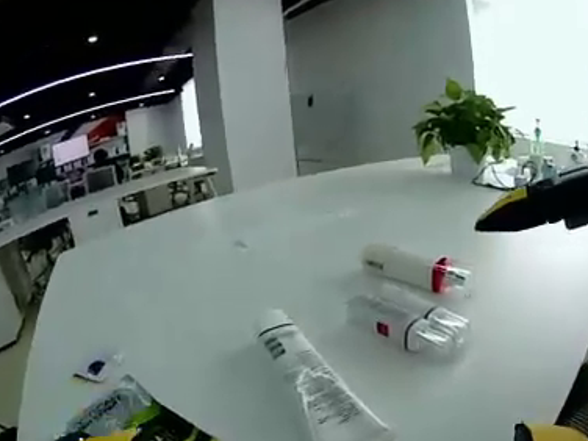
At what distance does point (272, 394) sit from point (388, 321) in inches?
5.24

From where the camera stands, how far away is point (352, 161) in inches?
133.51

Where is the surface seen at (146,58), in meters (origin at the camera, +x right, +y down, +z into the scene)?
(-2.303, -2.592, 4.340)

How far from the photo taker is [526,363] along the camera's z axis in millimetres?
234

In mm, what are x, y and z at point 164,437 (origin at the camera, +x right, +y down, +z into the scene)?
(-115, 174, 218)

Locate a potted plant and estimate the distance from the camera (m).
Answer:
(465, 124), 1.032 m

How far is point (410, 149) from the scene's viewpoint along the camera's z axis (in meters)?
2.83

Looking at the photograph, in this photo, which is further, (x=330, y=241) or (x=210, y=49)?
(x=210, y=49)

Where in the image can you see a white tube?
(319, 394)

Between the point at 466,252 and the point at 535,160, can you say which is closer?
the point at 466,252

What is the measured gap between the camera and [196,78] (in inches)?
117.89

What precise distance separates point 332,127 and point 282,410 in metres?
3.50

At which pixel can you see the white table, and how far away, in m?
(280, 222), 0.768 m

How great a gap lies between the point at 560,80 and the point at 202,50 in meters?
2.98

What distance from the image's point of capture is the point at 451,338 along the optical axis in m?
0.27

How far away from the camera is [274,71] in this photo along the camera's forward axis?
9.467ft

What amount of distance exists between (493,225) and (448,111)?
104.6 cm

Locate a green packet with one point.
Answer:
(147, 433)

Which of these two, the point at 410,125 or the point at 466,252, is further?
the point at 410,125

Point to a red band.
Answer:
(440, 276)

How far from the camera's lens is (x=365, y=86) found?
3.06m

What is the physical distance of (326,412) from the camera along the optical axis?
220 millimetres
